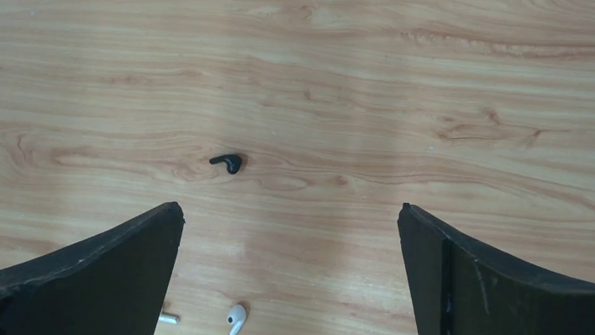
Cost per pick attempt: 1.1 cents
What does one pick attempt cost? 1.1 cents
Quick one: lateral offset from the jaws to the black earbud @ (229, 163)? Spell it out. Six centimetres to the left
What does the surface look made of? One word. Wood
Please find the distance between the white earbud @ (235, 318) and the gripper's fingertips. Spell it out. Twenty-three centimetres
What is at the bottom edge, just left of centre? It is a white earbud.
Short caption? Small items on a tabletop
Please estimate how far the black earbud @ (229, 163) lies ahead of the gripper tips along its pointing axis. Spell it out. Thirteen centimetres
